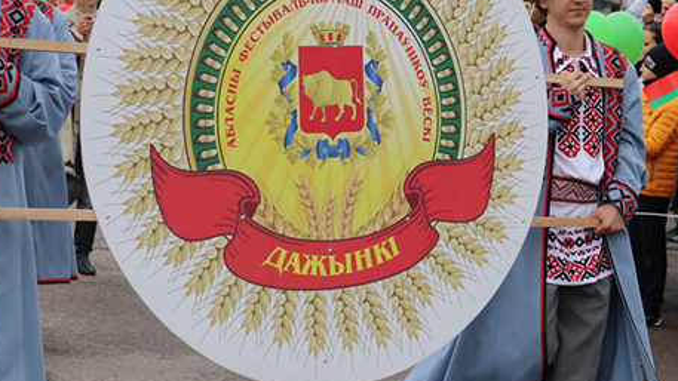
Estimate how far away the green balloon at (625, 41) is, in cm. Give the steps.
Endpoints: (622, 11), (633, 64)
Physical size: about 27.0 cm
Size in pixels = sqrt((633 - 622)^2 + (64 - 11)^2) = 54 px
Focal length: about 1650 px
Depth = focal length * physical size / size in pixels = 1650 * 27.0 / 54 = 825.0 cm
